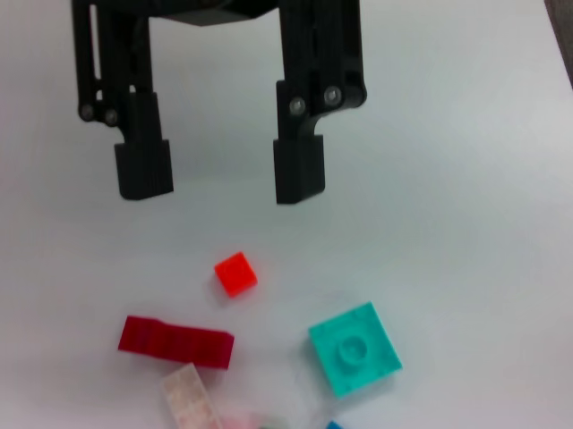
Which would take less wrapping paper to cover completely, the small red cube at 237,277 or the teal square block at 356,353? the small red cube
If the dark red long block at 203,348 were moved slightly rightward in the frame, would it get farther from the teal square block at 356,353 in the image? no
For a product photo, which of the small red cube at 237,277 or the teal square block at 356,353 would need the bigger light tent? the teal square block
Using only one horizontal arrow key, which one, left or right, walks a crosshair from the teal square block at 356,353 onto the small red cube at 237,277? left
